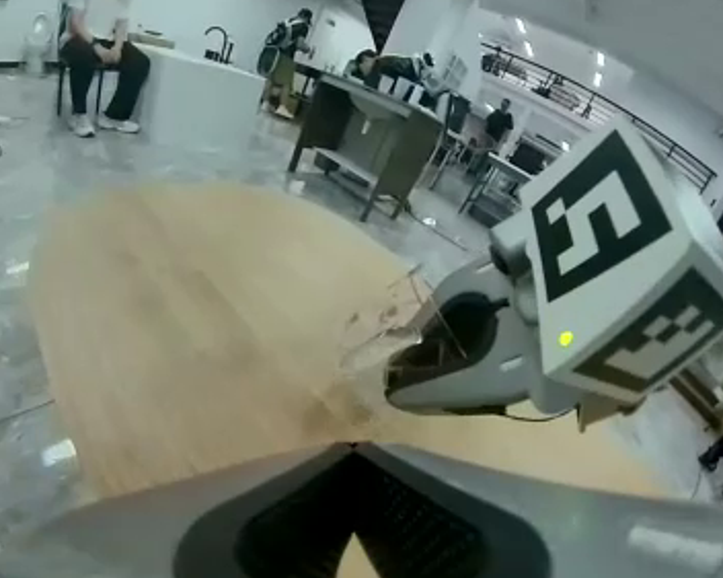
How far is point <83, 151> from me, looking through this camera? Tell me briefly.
The depth is 125.6 centimeters.
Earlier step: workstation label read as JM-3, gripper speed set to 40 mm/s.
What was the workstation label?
JM-3
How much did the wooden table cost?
Can't tell from the photo.
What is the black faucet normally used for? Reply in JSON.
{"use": "dispensing water"}
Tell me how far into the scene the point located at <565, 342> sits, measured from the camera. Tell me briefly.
Around 9.5 centimeters.
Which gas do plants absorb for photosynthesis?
Carbon dioxide
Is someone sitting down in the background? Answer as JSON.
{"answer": "yes"}
